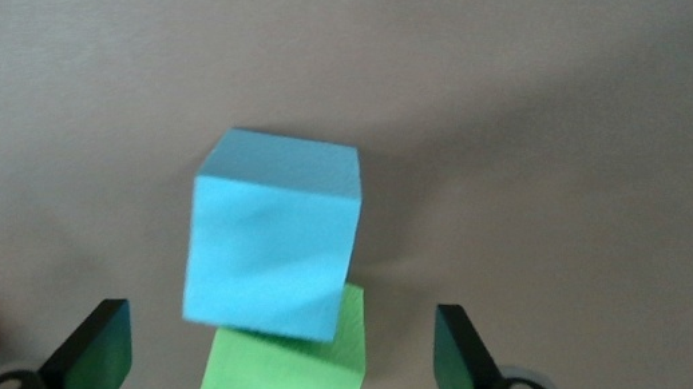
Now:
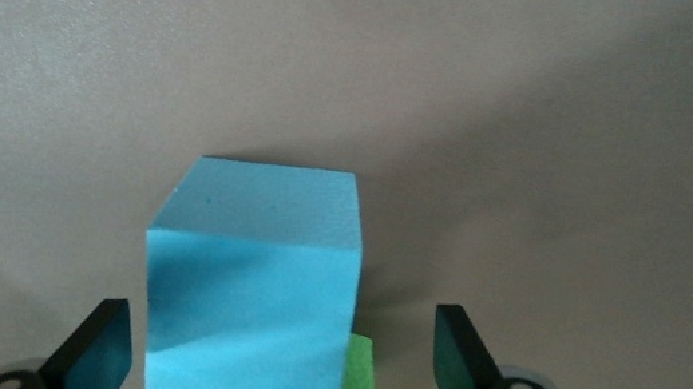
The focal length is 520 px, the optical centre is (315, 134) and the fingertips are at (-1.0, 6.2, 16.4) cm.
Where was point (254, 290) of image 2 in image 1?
[274, 227]
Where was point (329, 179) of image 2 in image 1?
[336, 150]
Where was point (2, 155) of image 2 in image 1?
[63, 120]
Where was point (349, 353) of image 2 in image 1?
[345, 298]
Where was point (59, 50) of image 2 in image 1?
[119, 34]
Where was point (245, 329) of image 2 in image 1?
[266, 259]
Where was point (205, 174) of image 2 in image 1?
[236, 140]
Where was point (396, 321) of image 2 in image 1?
[386, 276]
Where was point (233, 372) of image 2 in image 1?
[255, 294]
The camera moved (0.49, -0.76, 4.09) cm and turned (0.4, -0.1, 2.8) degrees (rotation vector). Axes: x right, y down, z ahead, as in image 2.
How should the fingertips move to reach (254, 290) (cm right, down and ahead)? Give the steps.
In image 1: (274, 227)
Lens distortion: small
Without the rotation = (274, 227) rotated by (-0.4, 0.1, -2.8) degrees = (280, 233)
Disparity in y = 233 - 290 = -57 px
Pixels from centre = 233 - 134 = 99 px
Depth = (focal length · move down - pixels from centre · move ahead) / disparity = (520 · (-0.76) - 99 · 4.09) / (-57) = (-395.2 - 404.91) / (-57) = -800.11 / (-57) = 14.0 cm
Right of the camera = (x - centre x) · depth / focal length = (254 - 315) · 14.0 / 520 = -1.6 cm
Down from the camera = (y - centre y) · depth / focal length = (290 - 134) · 14.0 / 520 = 4.2 cm
From the fingertips = (right, down, depth) - fingertips = (-1.6, 4.2, 14.0) - (-1.0, 6.2, 16.4) = (-0.6, -2.0, -2.4) cm
If I closed now, would that point be between the fingertips? no
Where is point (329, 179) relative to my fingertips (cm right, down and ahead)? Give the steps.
In image 1: (336, 150)
Lens distortion: small
Without the rotation = (336, 150) rotated by (-0.4, 0.1, -2.8) degrees = (338, 153)
Disparity in y = 153 - 179 = -26 px
Pixels from centre = 153 - 134 = 19 px
Depth = (focal length · move down - pixels from centre · move ahead) / disparity = (520 · (-0.76) - 19 · 4.09) / (-26) = (-395.2 - 77.71) / (-26) = -472.91 / (-26) = 18.2 cm
Right of the camera = (x - centre x) · depth / focal length = (329 - 315) · 18.2 / 520 = 0.5 cm
Down from the camera = (y - centre y) · depth / focal length = (179 - 134) · 18.2 / 520 = 1.6 cm
From the fingertips = (right, down, depth) - fingertips = (0.5, 1.6, 18.2) - (-1.0, 6.2, 16.4) = (1.5, -4.6, 1.8) cm
If I closed now, would that point be between the fingertips? no
